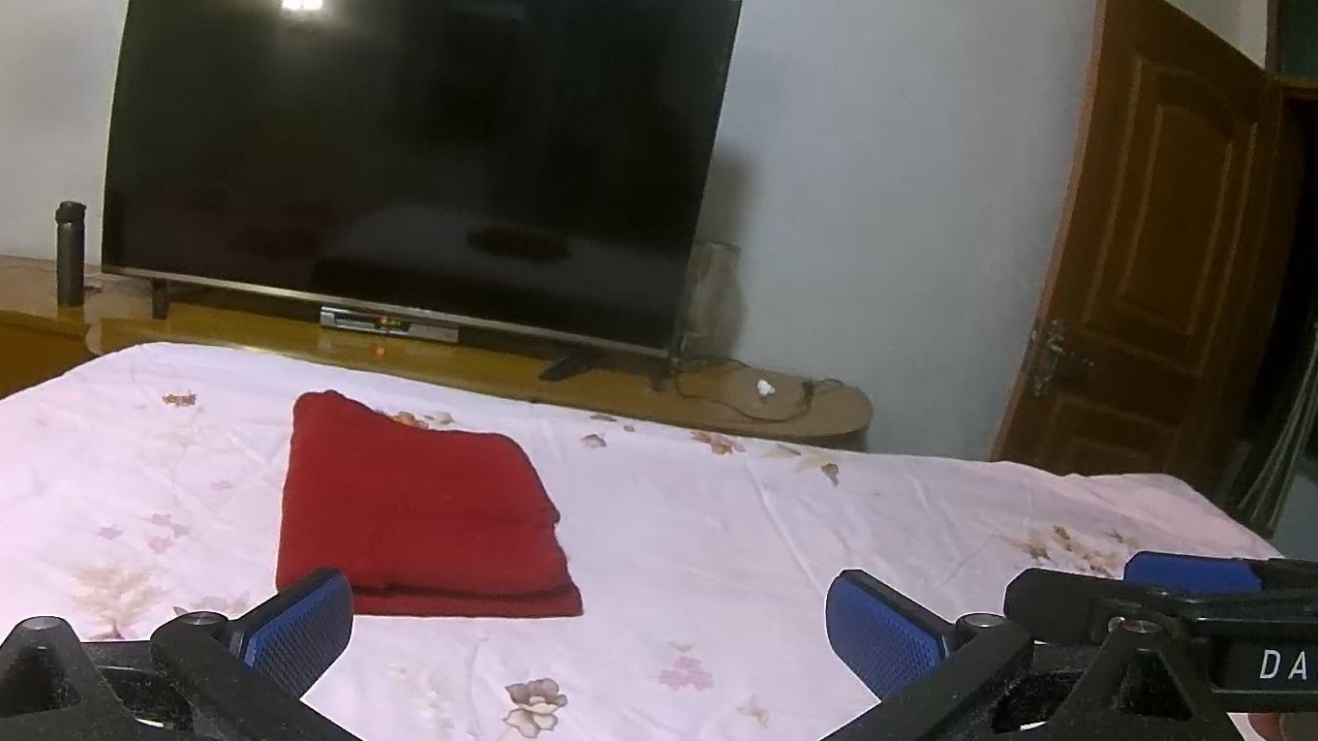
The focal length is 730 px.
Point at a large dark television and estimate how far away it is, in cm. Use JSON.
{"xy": [406, 132], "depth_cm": 119.3}
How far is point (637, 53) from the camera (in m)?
1.170
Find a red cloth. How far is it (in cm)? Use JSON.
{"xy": [433, 520], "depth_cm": 55.7}
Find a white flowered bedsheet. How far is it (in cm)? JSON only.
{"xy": [115, 499], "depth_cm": 51.0}
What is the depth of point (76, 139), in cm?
133.6
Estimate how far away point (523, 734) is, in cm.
42.4
